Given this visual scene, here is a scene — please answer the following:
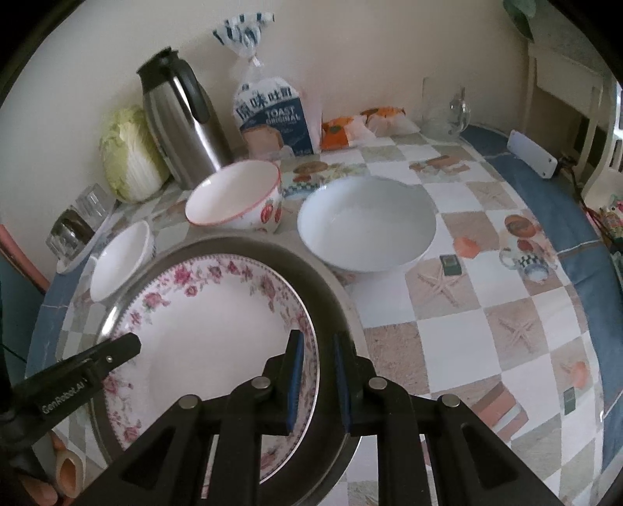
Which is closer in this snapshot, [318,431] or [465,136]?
[318,431]

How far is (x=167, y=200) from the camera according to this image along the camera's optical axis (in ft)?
1.268

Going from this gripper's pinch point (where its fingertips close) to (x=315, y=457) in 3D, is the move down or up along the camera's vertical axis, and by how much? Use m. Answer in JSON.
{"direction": "down", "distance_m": 0.055}

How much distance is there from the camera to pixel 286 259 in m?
0.172

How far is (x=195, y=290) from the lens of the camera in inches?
7.44

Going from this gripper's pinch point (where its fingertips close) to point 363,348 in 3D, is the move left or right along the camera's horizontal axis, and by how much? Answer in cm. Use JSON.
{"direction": "right", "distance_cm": 2.5}

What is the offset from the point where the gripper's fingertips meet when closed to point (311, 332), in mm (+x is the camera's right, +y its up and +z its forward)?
(-4, 3, 6)

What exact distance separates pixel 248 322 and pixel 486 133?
569 mm

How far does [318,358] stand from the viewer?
126 mm

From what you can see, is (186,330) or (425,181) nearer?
(186,330)

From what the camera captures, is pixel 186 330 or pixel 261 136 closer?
pixel 186 330

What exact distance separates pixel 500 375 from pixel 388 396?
0.493 feet

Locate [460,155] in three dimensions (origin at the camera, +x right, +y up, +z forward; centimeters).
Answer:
(24.5, 20.2, 31.4)

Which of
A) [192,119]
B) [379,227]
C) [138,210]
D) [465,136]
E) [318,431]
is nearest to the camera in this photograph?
[318,431]

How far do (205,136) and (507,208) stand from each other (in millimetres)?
484

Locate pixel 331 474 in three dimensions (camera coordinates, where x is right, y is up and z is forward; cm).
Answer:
(0.8, -9.7, 8.6)

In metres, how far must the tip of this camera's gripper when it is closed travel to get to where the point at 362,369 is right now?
0.044

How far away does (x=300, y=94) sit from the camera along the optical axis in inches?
10.89

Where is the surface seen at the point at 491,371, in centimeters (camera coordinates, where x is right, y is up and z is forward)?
(14.2, -7.9, 14.3)

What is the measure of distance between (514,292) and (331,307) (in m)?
0.188

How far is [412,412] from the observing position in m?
0.061

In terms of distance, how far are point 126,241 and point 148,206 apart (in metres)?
0.199

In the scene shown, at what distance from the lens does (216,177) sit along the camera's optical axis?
0.865 feet

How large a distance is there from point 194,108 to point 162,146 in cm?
11.5

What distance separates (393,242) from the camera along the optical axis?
197 mm

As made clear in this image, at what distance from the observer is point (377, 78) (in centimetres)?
34.0

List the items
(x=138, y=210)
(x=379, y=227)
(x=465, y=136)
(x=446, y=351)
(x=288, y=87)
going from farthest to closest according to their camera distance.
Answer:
(x=138, y=210)
(x=465, y=136)
(x=288, y=87)
(x=379, y=227)
(x=446, y=351)
